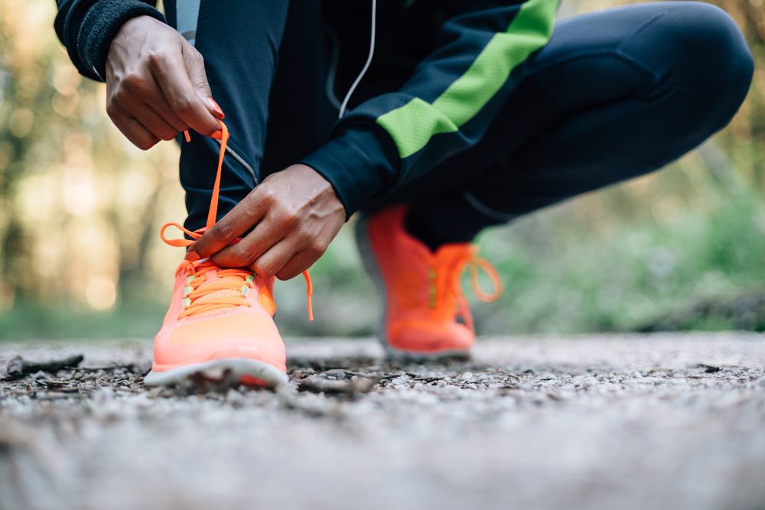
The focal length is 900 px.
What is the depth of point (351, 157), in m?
0.699
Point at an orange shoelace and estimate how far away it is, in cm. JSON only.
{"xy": [199, 270], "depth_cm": 69.0}
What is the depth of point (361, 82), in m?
0.933
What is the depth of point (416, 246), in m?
1.015
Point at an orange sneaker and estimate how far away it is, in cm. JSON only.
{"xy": [219, 319], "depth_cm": 63.6}
